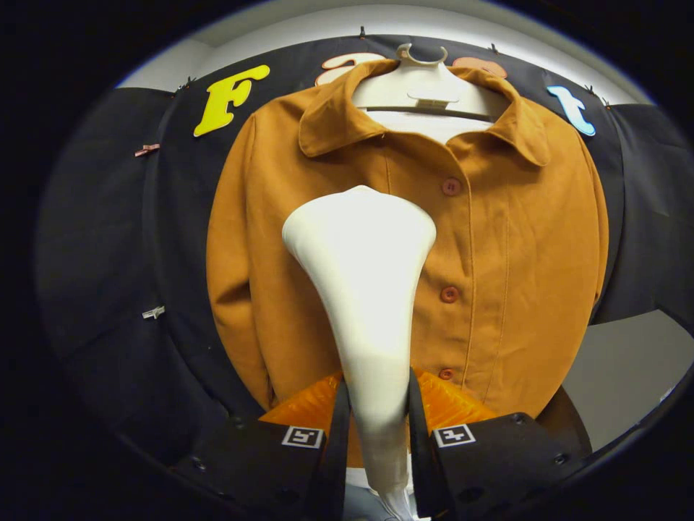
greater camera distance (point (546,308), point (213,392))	point (213,392)
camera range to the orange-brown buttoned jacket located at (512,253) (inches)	6.6
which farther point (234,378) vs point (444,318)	point (234,378)
